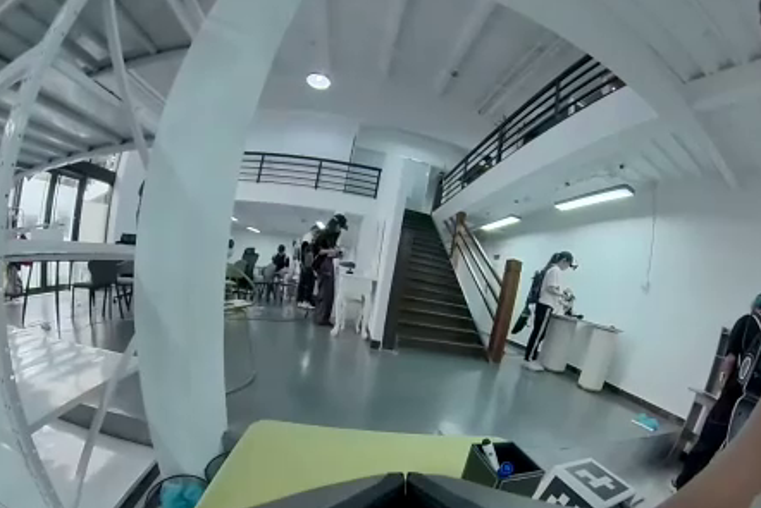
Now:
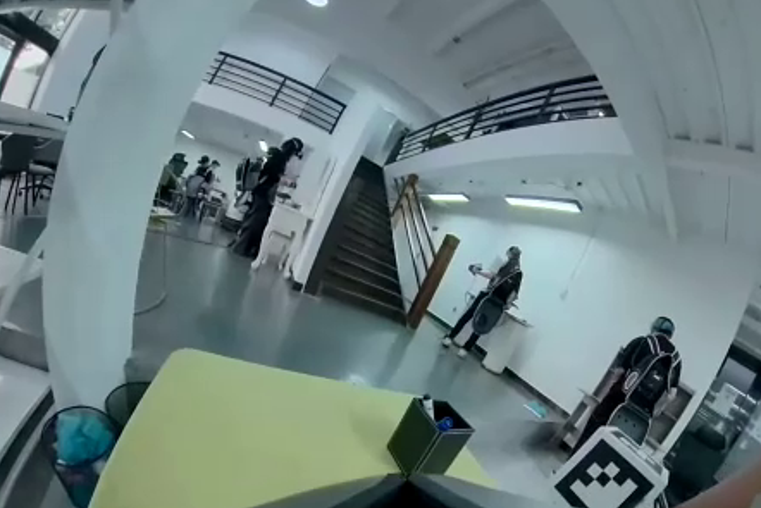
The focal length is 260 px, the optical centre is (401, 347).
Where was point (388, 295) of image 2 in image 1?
[464, 334]
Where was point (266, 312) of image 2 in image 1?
[350, 374]
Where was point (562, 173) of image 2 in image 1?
[600, 161]
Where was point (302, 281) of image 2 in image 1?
[378, 339]
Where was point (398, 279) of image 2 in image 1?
[471, 316]
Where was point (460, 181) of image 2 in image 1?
[506, 204]
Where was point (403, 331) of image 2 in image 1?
[487, 367]
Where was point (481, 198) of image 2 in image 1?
[532, 214]
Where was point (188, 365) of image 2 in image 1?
[264, 434]
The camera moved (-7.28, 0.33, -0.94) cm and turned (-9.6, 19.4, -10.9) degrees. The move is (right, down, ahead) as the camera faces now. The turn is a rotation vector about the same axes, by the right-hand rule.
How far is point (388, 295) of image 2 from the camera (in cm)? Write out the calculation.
Match in image 1: (464, 334)
Lens distortion: small
Corrected for the turn = (464, 334) rotated by (9.6, -19.4, 10.9) degrees = (381, 294)
Parallax in x = 381 - 388 = -7 px, too small to triangulate
Depth by eye ≈ 333.3 cm
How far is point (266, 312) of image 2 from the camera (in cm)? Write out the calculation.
Match in image 1: (350, 374)
Lens distortion: too large to triangulate
Depth by eye ≈ 176.1 cm
